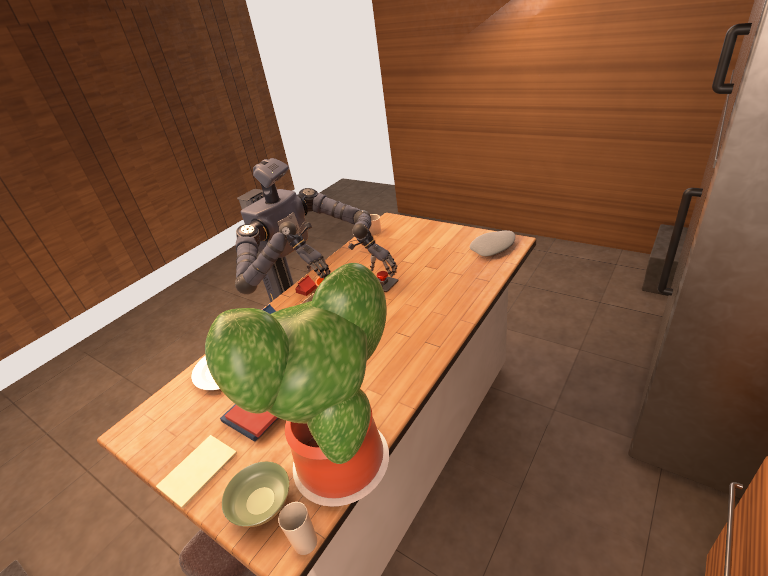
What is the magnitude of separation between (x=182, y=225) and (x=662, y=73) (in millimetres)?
4405

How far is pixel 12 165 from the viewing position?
11.167 ft

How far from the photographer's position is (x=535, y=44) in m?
3.288

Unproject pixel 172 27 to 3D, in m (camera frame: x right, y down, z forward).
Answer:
(-1.972, -2.429, 4.144)

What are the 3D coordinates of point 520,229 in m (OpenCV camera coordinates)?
(1.287, -0.552, 4.192)

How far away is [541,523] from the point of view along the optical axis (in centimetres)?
204.4

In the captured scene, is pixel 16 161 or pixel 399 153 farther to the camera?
pixel 399 153

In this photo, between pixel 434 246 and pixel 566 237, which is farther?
pixel 566 237

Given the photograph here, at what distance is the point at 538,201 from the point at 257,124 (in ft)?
10.831

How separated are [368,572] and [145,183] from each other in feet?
13.013

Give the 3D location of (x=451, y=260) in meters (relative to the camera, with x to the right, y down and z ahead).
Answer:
(0.349, -0.142, 2.297)

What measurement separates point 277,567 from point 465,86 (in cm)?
367.1

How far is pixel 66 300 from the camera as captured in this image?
3.929m

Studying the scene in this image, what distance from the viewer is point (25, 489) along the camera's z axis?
8.429 ft

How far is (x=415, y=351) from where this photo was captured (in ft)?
5.845

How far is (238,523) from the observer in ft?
4.108

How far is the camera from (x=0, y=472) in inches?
106.05

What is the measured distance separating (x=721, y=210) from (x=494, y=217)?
2.867 metres

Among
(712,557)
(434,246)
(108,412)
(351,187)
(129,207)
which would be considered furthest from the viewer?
(351,187)

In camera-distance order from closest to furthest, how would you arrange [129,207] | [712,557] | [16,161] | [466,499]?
[712,557] → [466,499] → [16,161] → [129,207]

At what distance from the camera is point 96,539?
7.426 ft

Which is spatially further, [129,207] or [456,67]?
[129,207]

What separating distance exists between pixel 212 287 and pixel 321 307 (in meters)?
3.371
